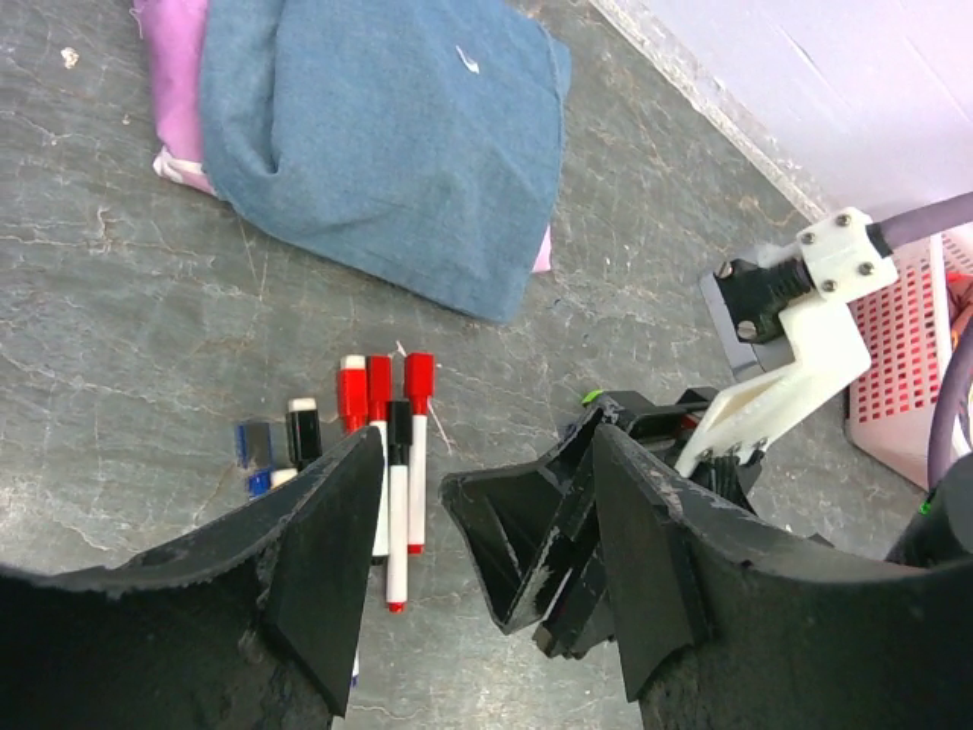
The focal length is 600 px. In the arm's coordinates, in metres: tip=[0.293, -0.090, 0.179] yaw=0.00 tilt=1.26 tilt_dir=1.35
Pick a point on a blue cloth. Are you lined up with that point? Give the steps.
Blue cloth: pixel (383, 133)
Where the gripper would land if lowered vertically: (294, 495)
Offset right in the image ≈ 0.011 m
Offset up in the image ≈ 0.171 m
Image right, in the arm's axes = (cos(yaw), sin(yaw)) = (cos(0.00), sin(0.00)) = (1.000, 0.000)
Image up, in the arm's axes = (-sin(yaw), cos(yaw)) = (0.000, 1.000)
Move = offset right · image right + offset up · image up = 0.011 · (1.000, 0.000) + 0.171 · (0.000, 1.000) = (0.011, 0.171) m
New position = tip + move = (0.293, -0.090) + (0.011, 0.171) = (0.304, 0.081) m
Length of the move = √(0.011² + 0.171²) = 0.171 m
Lined up (within 0.02 m)? 0.171 ≥ 0.02, so no
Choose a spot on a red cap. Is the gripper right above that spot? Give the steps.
Red cap: pixel (420, 364)
Where the gripper would land if lowered vertically: (294, 495)
Offset right in the image ≈ 0.057 m
Offset up in the image ≈ 0.071 m
Image right, in the arm's axes = (cos(yaw), sin(yaw)) = (cos(0.00), sin(0.00)) = (1.000, 0.000)
Image up, in the arm's axes = (-sin(yaw), cos(yaw)) = (0.000, 1.000)
Move = offset right · image right + offset up · image up = 0.057 · (1.000, 0.000) + 0.071 · (0.000, 1.000) = (0.057, 0.071) m
New position = tip + move = (0.293, -0.090) + (0.057, 0.071) = (0.350, -0.019) m
Length of the move = √(0.057² + 0.071²) = 0.091 m
Lined up (within 0.02 m)? 0.091 ≥ 0.02, so no
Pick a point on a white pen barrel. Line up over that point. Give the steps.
White pen barrel: pixel (420, 425)
Where the gripper would land if lowered vertically: (294, 495)
Offset right in the image ≈ 0.060 m
Offset up in the image ≈ 0.039 m
Image right, in the arm's axes = (cos(yaw), sin(yaw)) = (cos(0.00), sin(0.00)) = (1.000, 0.000)
Image up, in the arm's axes = (-sin(yaw), cos(yaw)) = (0.000, 1.000)
Move = offset right · image right + offset up · image up = 0.060 · (1.000, 0.000) + 0.039 · (0.000, 1.000) = (0.060, 0.039) m
New position = tip + move = (0.293, -0.090) + (0.060, 0.039) = (0.353, -0.051) m
Length of the move = √(0.060² + 0.039²) = 0.072 m
Lined up to begin with (within 0.02 m)? 0.072 ≥ 0.02, so no
